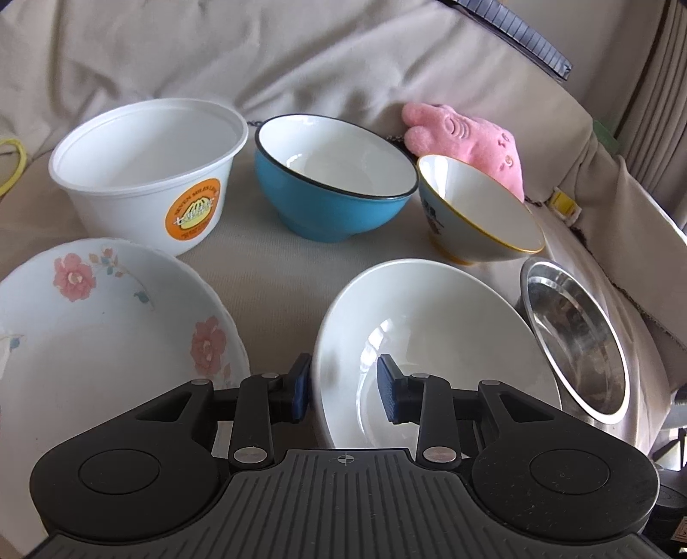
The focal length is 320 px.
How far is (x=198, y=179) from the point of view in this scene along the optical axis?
0.542 feet

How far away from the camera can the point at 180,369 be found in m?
0.155

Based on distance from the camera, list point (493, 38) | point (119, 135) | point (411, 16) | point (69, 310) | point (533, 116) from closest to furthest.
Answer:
point (69, 310)
point (119, 135)
point (411, 16)
point (493, 38)
point (533, 116)

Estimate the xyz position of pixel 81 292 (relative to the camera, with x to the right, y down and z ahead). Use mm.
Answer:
(-164, 5, 151)

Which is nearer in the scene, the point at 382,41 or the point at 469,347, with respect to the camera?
the point at 469,347

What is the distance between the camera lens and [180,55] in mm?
302

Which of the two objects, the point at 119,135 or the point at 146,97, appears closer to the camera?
the point at 119,135

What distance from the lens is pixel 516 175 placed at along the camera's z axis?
0.463m

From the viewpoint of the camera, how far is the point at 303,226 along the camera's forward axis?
0.815ft

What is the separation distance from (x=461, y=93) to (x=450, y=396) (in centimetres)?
54.6

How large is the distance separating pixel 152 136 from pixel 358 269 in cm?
21.3

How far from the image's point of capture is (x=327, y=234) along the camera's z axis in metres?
0.254

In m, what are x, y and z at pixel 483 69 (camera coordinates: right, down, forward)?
(0.245, -0.377, 0.432)

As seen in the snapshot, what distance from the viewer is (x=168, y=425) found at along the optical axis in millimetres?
65

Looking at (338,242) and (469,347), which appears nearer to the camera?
(469,347)

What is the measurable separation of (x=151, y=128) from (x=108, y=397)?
0.213m

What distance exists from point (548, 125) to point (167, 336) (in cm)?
77.0

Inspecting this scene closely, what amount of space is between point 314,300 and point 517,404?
16.3 cm

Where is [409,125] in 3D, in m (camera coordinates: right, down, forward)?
(0.101, -0.246, 0.448)

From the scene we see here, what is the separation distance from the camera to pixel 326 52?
13.92 inches

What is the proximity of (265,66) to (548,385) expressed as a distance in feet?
1.526

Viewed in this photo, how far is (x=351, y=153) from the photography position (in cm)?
29.3

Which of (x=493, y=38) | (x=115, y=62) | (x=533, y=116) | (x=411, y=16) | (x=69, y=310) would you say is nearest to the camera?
(x=69, y=310)
